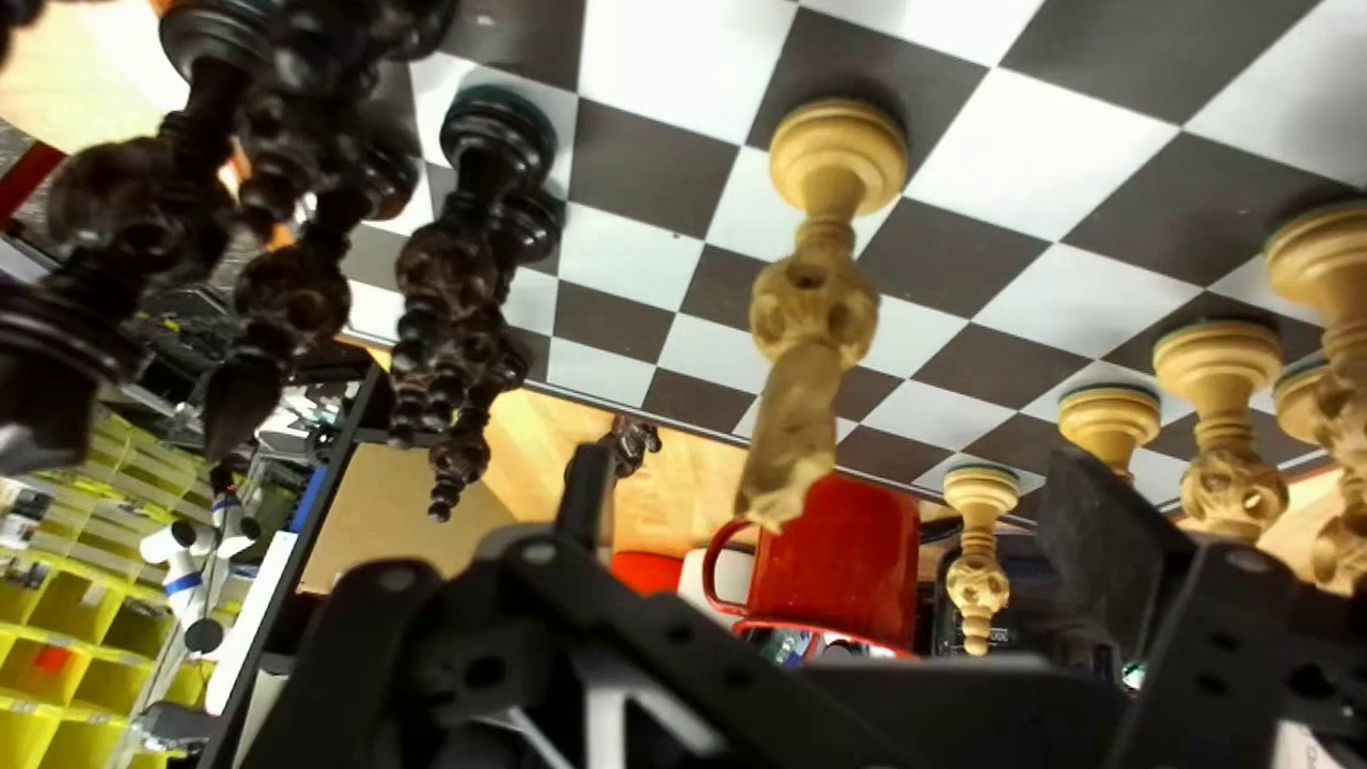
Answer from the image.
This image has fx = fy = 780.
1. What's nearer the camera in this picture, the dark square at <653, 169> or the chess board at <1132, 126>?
Should be the chess board.
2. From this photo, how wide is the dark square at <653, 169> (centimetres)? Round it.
Approximately 4 centimetres.
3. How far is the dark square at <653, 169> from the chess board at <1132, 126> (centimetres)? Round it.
My estimate is 10 centimetres.
